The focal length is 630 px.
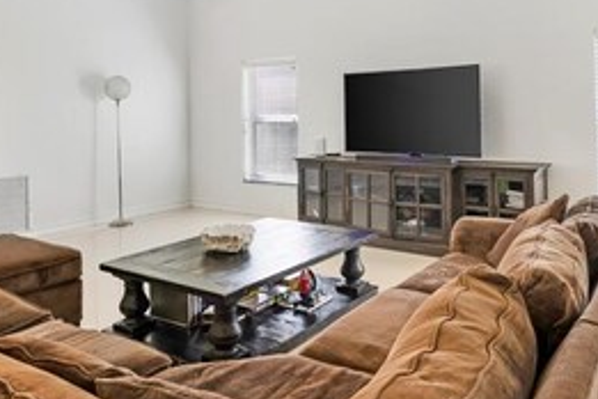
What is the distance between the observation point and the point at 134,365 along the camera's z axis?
205 cm

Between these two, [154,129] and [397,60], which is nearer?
[397,60]

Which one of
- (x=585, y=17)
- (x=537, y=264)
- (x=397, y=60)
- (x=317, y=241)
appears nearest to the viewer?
(x=537, y=264)

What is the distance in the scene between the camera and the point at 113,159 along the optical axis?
656cm

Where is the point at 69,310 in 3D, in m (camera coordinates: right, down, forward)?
(-1.19, 0.55, 3.44)

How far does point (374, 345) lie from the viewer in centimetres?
218

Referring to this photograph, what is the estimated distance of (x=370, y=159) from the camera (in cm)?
550

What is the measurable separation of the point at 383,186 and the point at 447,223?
63 cm

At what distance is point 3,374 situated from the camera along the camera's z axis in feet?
3.54

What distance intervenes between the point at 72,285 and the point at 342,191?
2717 millimetres

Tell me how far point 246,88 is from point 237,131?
1.61 ft

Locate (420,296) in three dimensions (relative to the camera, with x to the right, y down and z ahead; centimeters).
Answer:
(50, 38, 266)

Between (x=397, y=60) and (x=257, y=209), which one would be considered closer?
(x=397, y=60)

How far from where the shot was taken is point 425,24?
5326mm

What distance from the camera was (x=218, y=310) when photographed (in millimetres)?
2775

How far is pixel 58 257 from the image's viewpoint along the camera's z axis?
333 cm

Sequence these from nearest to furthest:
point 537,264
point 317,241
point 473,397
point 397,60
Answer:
point 473,397
point 537,264
point 317,241
point 397,60

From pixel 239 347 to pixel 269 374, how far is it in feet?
3.27

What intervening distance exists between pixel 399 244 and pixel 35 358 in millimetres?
4195

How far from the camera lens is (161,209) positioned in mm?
7151

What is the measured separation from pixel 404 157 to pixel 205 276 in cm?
298

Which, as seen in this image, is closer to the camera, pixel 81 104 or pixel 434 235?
pixel 434 235

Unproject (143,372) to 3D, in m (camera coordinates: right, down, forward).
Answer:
(-0.47, 0.50, 2.01)
